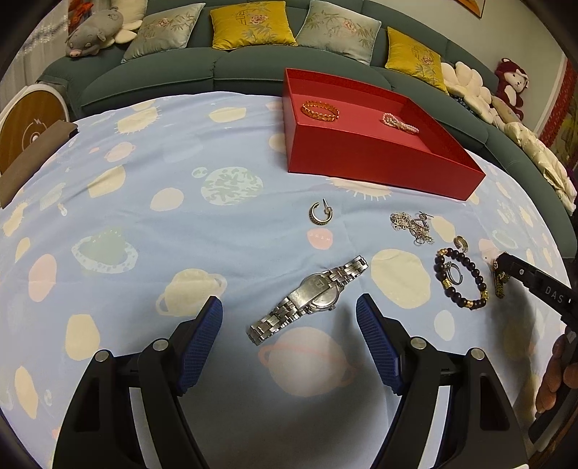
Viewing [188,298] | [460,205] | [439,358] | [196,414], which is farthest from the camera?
[460,205]

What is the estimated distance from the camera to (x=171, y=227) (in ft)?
0.479

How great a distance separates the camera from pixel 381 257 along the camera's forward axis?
156 millimetres

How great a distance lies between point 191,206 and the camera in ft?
0.524

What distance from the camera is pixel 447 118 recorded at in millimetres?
735

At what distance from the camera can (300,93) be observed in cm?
32.4

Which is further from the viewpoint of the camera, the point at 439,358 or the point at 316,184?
the point at 316,184

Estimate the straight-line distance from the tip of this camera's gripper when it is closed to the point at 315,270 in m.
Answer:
0.027

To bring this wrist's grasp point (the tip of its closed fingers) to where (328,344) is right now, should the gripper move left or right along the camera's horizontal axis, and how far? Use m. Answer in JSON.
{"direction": "right", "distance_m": 0.021}

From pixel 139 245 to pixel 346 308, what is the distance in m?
0.146

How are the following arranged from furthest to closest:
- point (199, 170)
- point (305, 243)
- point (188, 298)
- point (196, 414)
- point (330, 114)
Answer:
1. point (330, 114)
2. point (199, 170)
3. point (305, 243)
4. point (188, 298)
5. point (196, 414)

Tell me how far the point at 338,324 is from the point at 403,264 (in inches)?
2.88

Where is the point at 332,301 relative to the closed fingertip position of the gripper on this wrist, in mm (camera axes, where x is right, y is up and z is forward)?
(26, -1, 0)

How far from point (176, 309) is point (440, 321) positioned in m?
0.179

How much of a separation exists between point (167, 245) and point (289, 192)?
0.104m

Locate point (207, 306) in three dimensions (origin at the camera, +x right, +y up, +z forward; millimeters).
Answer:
(-41, -32, 102)

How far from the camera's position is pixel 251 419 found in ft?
0.282

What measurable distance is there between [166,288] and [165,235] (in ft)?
0.137

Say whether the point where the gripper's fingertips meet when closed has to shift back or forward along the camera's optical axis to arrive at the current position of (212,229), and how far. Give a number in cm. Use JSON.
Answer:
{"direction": "forward", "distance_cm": 2.0}

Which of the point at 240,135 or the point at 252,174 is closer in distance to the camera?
the point at 252,174

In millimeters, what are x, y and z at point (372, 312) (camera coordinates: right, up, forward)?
(38, -33, 96)

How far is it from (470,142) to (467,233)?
1091 millimetres

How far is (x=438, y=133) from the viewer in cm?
26.3

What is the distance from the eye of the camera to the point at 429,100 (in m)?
0.715

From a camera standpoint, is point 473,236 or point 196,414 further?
point 473,236

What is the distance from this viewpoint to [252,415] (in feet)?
0.287

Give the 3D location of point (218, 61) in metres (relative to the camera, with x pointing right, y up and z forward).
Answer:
(-0.274, 0.688, 0.610)
